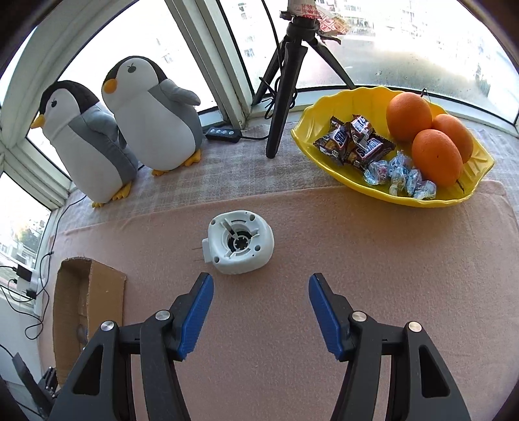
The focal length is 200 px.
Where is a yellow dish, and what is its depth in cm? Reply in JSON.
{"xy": [312, 128], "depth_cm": 22.6}
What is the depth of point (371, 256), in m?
0.178
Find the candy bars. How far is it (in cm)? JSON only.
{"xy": [353, 139], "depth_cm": 20.2}
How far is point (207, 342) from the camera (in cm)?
18.0
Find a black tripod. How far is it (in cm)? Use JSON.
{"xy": [285, 81], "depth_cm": 18.7}
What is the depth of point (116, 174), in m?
0.300
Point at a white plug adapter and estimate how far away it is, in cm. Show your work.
Pixel: (240, 245)
Edge pixels: (234, 210), (241, 273)
Apparent size = √((241 − 234)² + (273 − 210)²) = 63 px
Actual size ≈ 6.1 cm
Distance = focal length × actual size ÷ apparent size = 200 × 6.1 ÷ 63 = 19.4 cm
